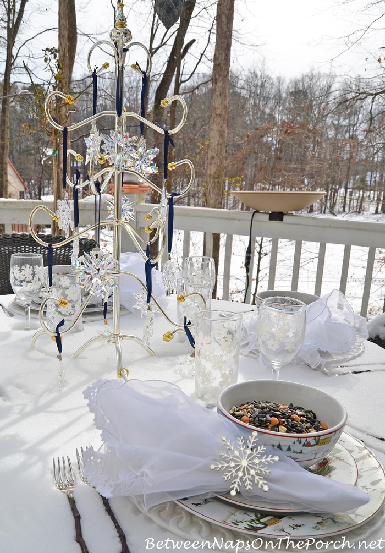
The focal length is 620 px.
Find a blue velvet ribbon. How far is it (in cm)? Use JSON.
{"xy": [142, 98], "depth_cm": 106.3}
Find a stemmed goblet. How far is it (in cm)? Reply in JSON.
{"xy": [281, 331], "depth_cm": 94.9}
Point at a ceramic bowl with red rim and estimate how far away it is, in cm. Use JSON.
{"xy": [286, 397], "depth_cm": 87.2}
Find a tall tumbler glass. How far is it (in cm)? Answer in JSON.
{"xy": [216, 352], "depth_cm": 96.7}
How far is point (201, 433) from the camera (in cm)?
75.7
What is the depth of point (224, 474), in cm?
73.1
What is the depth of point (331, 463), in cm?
80.0
